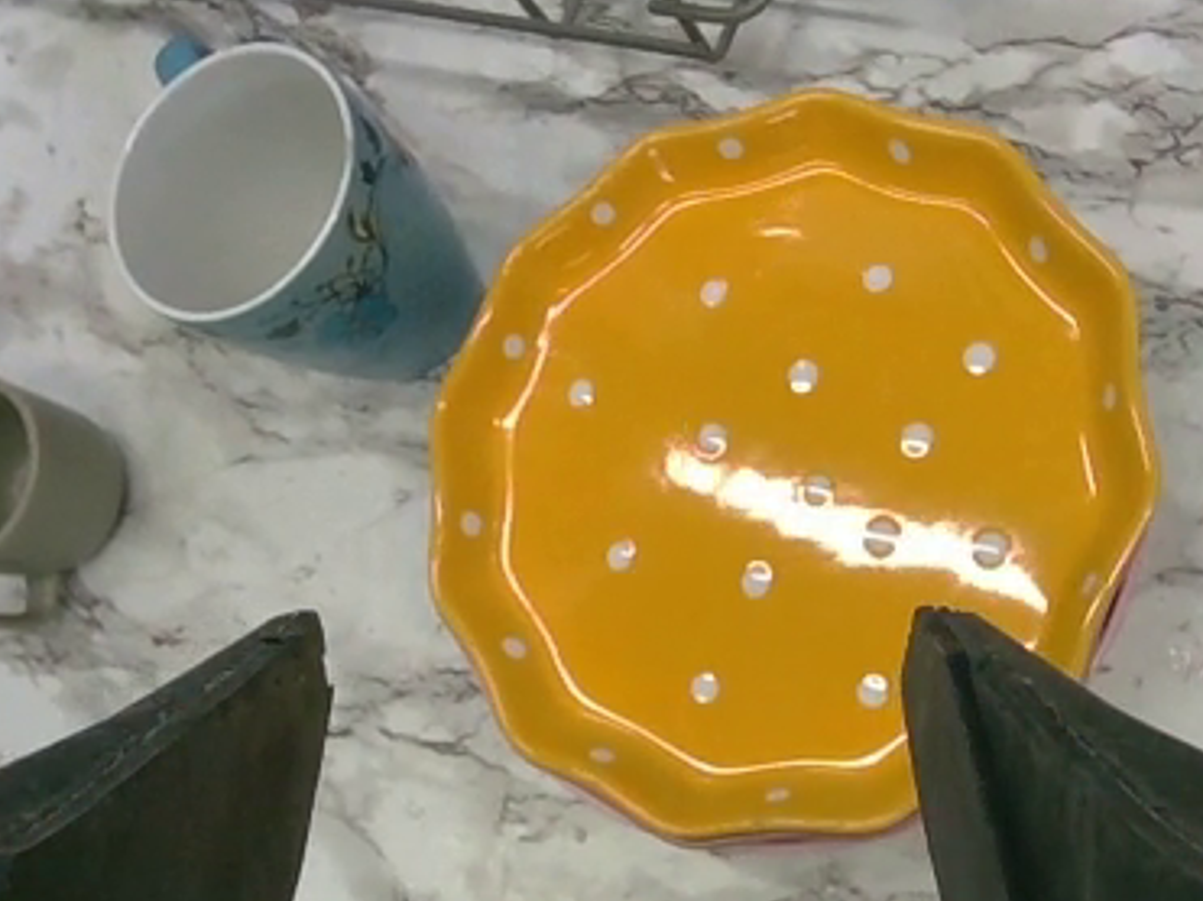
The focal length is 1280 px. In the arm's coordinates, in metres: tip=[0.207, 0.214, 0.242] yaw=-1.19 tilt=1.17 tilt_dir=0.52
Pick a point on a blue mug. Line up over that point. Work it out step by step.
Blue mug: pixel (270, 209)
Spot straight below the gripper: (892, 742)
Gap right in the picture ~ -0.180 m
Gap up in the picture ~ 0.169 m
Picture right, in the arm's axes = (cos(yaw), sin(yaw)) = (cos(-1.19), sin(-1.19)) = (0.372, -0.928)
Picture up, in the arm's axes = (-sin(yaw), cos(yaw)) = (0.928, 0.372)
Move = gap right * picture right + gap up * picture up = -0.180 * (0.372, -0.928) + 0.169 * (0.928, 0.372) = (0.090, 0.230) m
Goal = tip + move = (0.207, 0.214) + (0.090, 0.230) = (0.297, 0.444) m
Length of the move = sqrt(0.090**2 + 0.230**2) = 0.247 m
Lined up before moving (within 0.02 m)? 0.247 >= 0.02, so no
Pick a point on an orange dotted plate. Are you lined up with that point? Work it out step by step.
Orange dotted plate: pixel (792, 458)
Spot straight below the gripper: (892, 742)
Gap right in the picture ~ -0.022 m
Gap up in the picture ~ 0.074 m
Picture right, in the arm's axes = (cos(yaw), sin(yaw)) = (cos(-1.19), sin(-1.19)) = (0.372, -0.928)
Picture up, in the arm's axes = (-sin(yaw), cos(yaw)) = (0.928, 0.372)
Move = gap right * picture right + gap up * picture up = -0.022 * (0.372, -0.928) + 0.074 * (0.928, 0.372) = (0.060, 0.048) m
Goal = tip + move = (0.207, 0.214) + (0.060, 0.048) = (0.267, 0.262) m
Length of the move = sqrt(0.060**2 + 0.048**2) = 0.077 m
Lined up (within 0.02 m)? 0.077 >= 0.02, so no
